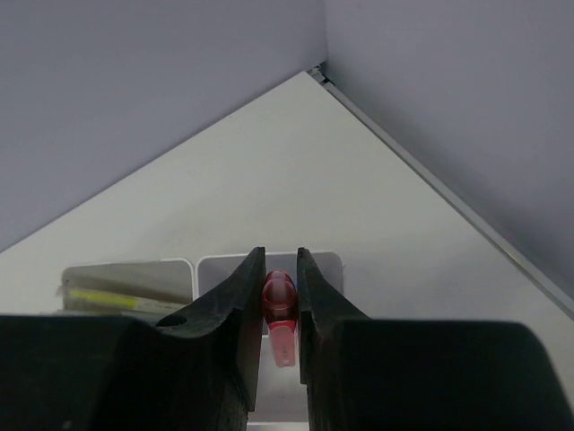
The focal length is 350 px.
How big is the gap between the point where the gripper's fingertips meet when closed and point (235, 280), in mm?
45

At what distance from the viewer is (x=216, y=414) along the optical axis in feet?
0.22

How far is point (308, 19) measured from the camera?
1.413ft

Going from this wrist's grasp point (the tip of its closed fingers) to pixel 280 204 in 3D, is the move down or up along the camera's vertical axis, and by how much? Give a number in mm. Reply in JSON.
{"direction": "up", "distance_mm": 29}

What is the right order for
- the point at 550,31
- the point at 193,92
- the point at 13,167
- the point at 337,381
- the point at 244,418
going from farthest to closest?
the point at 193,92, the point at 13,167, the point at 550,31, the point at 244,418, the point at 337,381

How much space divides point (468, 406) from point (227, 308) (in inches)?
2.52

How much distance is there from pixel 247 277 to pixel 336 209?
0.929 ft

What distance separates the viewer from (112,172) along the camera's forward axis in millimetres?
426

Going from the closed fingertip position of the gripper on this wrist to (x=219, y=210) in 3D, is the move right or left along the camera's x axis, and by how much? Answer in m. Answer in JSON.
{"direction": "left", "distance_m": 0.080}

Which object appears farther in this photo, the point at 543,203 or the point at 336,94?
the point at 336,94

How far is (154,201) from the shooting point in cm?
41.6

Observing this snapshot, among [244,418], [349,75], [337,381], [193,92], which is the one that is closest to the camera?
[337,381]

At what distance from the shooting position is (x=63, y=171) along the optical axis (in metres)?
0.39

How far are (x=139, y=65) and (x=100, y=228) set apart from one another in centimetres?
19.0

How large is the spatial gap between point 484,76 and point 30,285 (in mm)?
503

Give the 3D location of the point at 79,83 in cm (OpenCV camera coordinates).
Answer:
(-20.3, -12.1, 32.8)

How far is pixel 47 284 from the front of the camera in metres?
0.38

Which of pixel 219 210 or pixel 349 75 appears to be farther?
pixel 349 75

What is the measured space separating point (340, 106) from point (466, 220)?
20.6cm

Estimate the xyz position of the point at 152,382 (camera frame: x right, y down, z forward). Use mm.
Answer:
(-16, 19, 40)

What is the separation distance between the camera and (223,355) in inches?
2.43

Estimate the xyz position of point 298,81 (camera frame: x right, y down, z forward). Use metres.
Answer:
(0.004, -0.178, 0.475)

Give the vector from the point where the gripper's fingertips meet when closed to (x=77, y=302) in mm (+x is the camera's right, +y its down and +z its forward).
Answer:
(-141, 41, 86)

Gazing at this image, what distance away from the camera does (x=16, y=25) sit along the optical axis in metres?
0.27

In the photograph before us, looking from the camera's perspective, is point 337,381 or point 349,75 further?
point 349,75

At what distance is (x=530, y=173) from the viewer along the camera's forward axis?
0.32 m
